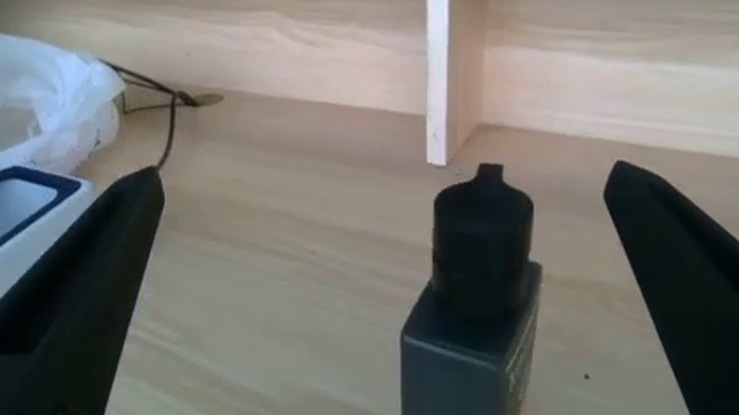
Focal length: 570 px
Could you estimate how far the spot at pixel (575, 382) is from the camera? A rough figure will do.
Answer: 30 centimetres
Which sits further from the lens, the spot at pixel (253, 394) or the spot at pixel (503, 268)?
Answer: the spot at pixel (253, 394)
Let me know the depth of the spot at pixel (223, 14). A rough figure will do.
Answer: 69 centimetres
Which has the larger depth value, the spot at pixel (415, 91) or the spot at pixel (135, 244)?
Answer: the spot at pixel (415, 91)
Looking at this photo, what's the depth of the spot at pixel (641, 98)? A rough figure will do.
Answer: 51 centimetres
What's the distance between the spot at pixel (223, 14) and the spot at pixel (415, 91)? A rough figure will do.
Answer: 26 centimetres
